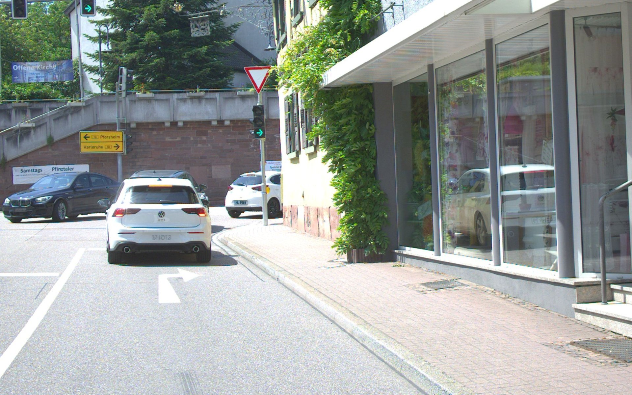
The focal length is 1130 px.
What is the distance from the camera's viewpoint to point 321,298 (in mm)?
13027

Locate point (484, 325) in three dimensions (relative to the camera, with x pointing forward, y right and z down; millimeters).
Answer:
(9964, 1507, 1153)

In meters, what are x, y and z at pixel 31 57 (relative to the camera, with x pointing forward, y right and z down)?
(71.52, -17.94, -8.56)

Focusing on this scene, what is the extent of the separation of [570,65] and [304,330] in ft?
11.6

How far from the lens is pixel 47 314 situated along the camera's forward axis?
12167mm

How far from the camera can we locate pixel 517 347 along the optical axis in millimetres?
8881

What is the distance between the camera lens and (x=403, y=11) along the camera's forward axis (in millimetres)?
14991

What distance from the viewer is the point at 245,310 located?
497 inches

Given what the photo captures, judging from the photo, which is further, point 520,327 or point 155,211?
point 155,211

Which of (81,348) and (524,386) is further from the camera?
(81,348)

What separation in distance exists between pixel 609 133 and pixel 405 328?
2611 millimetres

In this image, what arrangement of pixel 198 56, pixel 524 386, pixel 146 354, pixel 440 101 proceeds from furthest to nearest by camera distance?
pixel 198 56, pixel 440 101, pixel 146 354, pixel 524 386

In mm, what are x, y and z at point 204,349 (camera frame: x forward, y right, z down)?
(9763, -943, 1340)

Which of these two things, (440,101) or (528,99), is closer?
(528,99)

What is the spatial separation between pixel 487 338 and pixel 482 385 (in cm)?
187

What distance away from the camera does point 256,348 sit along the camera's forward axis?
9.90 metres

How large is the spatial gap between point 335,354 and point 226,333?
147 cm

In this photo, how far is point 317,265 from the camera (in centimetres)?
1682

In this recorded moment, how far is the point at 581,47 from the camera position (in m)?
10.1

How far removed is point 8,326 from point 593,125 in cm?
602

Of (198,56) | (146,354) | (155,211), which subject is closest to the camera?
(146,354)

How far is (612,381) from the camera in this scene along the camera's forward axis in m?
7.24

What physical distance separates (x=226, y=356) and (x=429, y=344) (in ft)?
5.51
